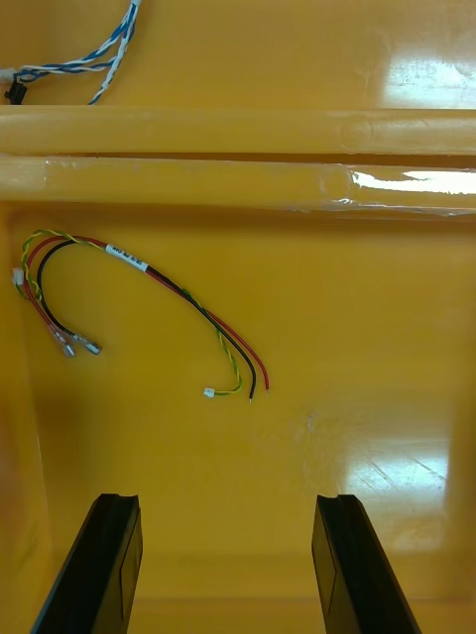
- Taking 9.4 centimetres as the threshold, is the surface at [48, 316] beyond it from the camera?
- Yep.
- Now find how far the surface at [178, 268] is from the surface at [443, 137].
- 13.3 centimetres.
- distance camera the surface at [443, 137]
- 13.7 centimetres.
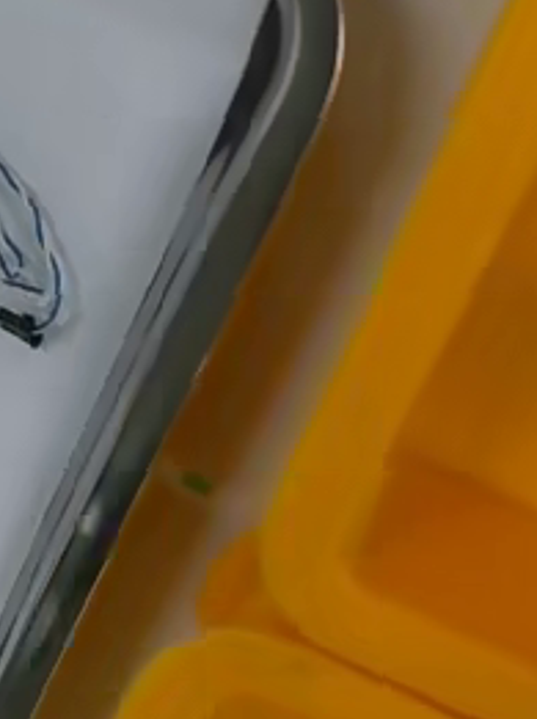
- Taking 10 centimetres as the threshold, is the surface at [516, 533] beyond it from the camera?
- Yep.
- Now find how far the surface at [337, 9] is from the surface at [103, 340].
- 10.4 centimetres.
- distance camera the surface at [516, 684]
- 21.1 centimetres.
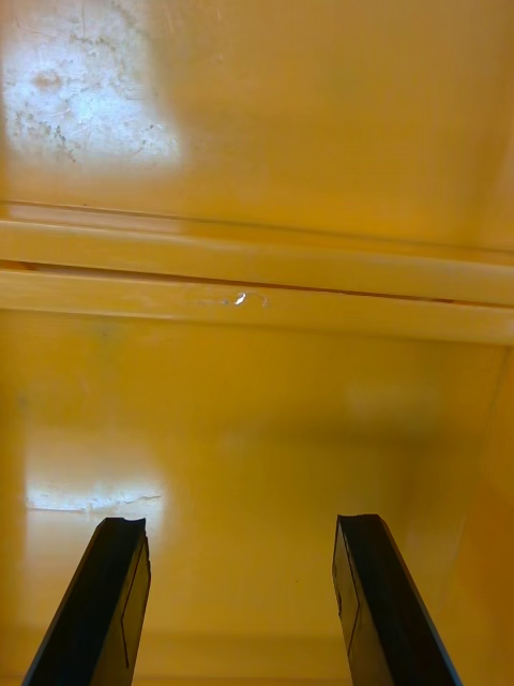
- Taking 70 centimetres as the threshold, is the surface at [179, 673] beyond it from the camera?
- Nope.
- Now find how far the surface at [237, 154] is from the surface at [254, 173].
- 1.2 centimetres.
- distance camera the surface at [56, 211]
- 20.9 centimetres.
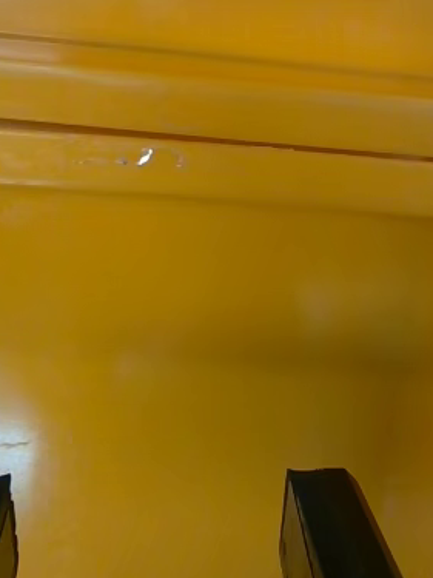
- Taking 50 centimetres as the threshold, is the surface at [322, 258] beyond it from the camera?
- Nope.
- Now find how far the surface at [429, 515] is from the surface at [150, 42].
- 24.0 centimetres.
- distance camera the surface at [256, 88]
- 15.0 centimetres.
